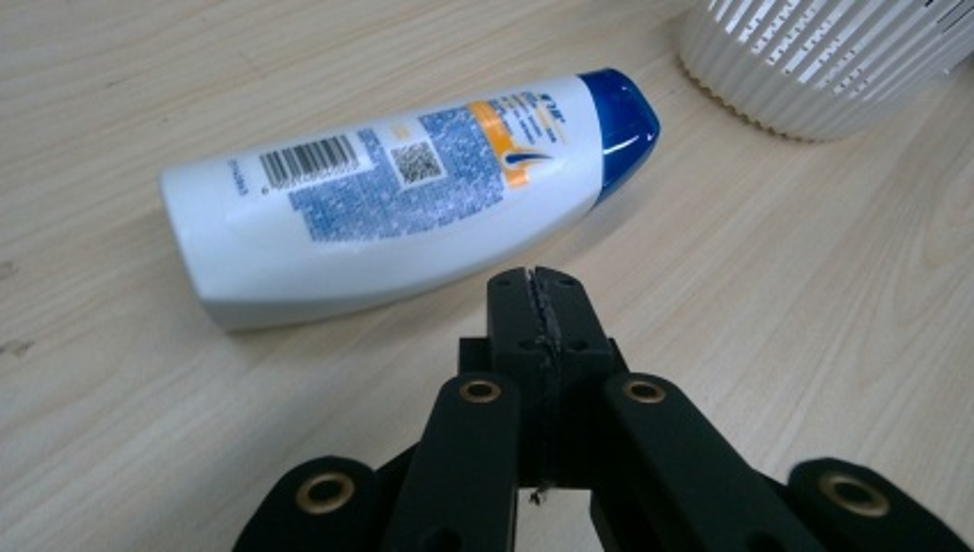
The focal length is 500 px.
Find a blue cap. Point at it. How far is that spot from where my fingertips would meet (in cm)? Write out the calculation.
Where the fingertips would meet: pixel (529, 309), depth ≈ 11.4 cm
Blue cap: pixel (628, 118), depth ≈ 18.0 cm
Forward = object depth - fingertip depth = 18.0 - 11.4 = 6.6 cm
Right of the fingertips ≈ 4.1 cm
Down from the fingertips ≈ -6.4 cm
Straight-line distance = sqrt(forward^2 + right^2 + down^2) = sqrt(6.6^2 + 4.1^2 + (-6.4)^2) = 10.1 cm
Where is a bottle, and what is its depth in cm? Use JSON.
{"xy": [338, 219], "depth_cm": 14.1}
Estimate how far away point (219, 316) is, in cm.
13.5
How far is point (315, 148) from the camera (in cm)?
14.7
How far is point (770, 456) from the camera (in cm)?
17.2
